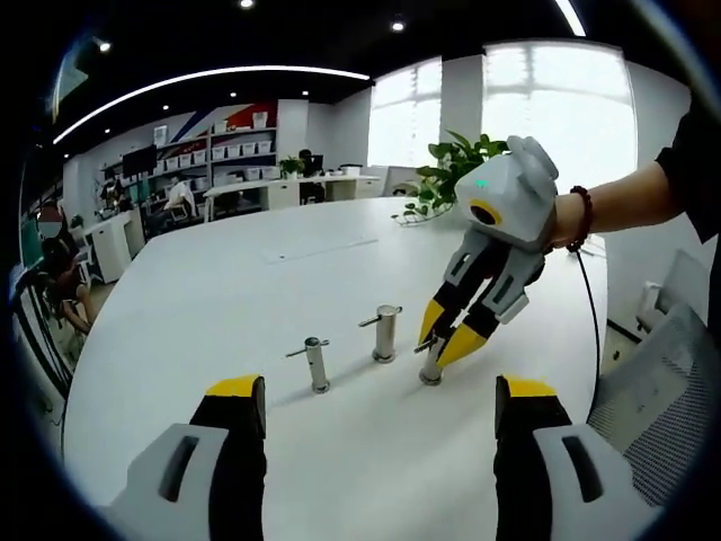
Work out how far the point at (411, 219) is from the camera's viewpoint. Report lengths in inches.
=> About 33.8 in
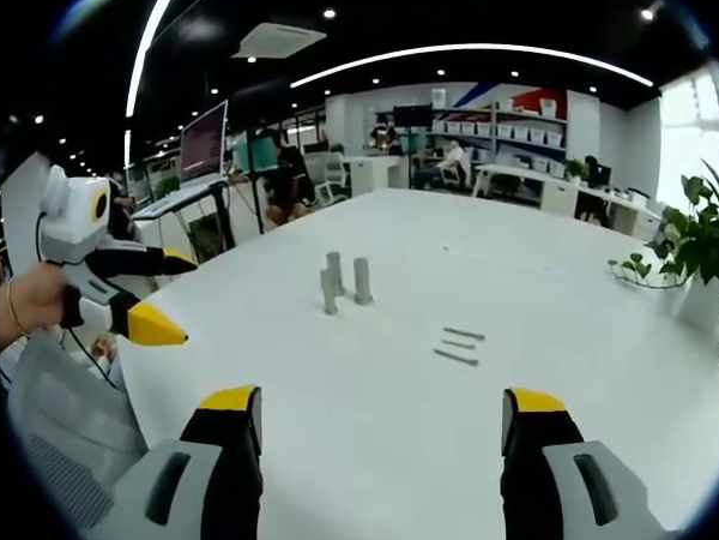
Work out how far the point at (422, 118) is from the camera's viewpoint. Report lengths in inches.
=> About 134.8 in
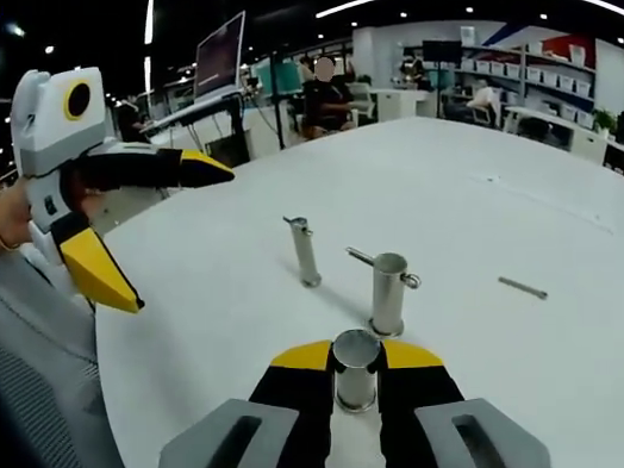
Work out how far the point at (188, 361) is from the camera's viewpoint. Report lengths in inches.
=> About 6.5 in
